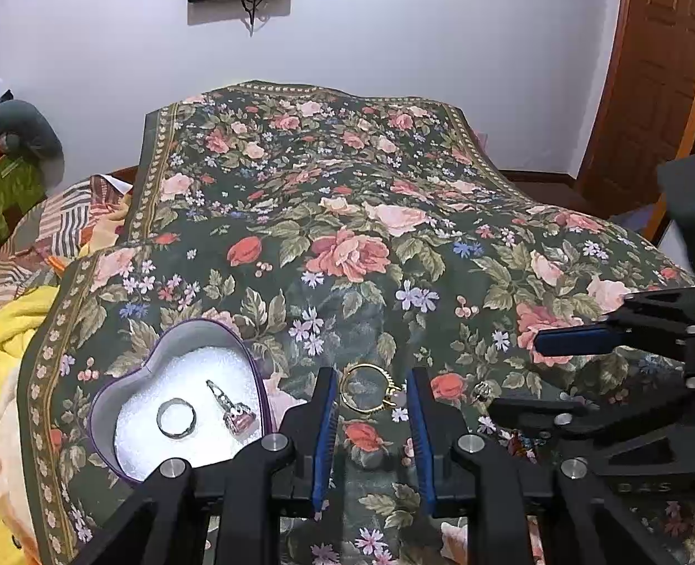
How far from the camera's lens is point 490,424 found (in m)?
0.170

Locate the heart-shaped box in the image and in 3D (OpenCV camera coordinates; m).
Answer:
(190, 424), at (-0.077, 0.067, 0.141)

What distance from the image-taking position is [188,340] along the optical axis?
17.4 cm

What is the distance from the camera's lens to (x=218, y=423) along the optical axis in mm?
143

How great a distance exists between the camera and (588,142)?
1.659 metres

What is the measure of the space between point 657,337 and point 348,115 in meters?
0.683

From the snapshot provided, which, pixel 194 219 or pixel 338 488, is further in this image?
pixel 194 219

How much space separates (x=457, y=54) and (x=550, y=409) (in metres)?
1.699

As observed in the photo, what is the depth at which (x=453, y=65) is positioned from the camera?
1340 mm

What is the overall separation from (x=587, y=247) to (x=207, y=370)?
0.312 metres

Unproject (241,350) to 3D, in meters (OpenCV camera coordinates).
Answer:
(-0.055, 0.035, 0.168)

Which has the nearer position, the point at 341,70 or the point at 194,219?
the point at 194,219

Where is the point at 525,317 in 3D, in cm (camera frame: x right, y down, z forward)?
(13.1, 2.5, 22.7)

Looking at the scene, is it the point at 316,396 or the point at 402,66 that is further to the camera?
the point at 402,66

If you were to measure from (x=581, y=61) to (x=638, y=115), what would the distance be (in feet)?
1.602

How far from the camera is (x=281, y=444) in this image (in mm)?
77

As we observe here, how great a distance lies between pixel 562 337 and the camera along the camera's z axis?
169 millimetres

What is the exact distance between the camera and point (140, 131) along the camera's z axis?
117.7 centimetres
